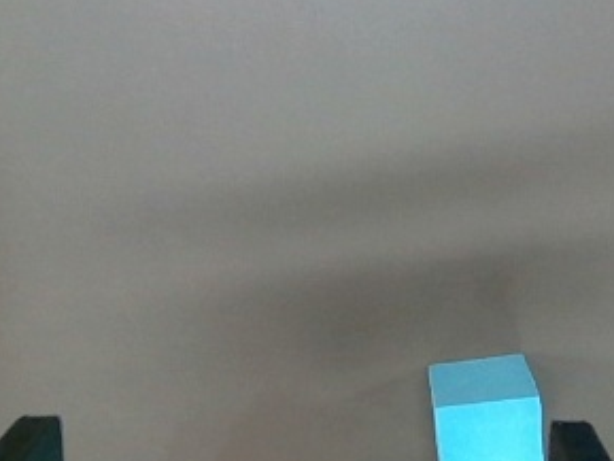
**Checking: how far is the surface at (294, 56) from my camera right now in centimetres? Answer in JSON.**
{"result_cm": 49.6}

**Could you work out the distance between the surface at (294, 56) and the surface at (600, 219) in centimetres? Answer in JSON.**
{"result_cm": 21.6}

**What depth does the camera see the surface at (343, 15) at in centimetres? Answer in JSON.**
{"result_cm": 48.7}

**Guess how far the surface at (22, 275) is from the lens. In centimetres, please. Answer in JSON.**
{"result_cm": 55.1}

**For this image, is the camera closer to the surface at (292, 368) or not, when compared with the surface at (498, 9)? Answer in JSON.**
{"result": false}

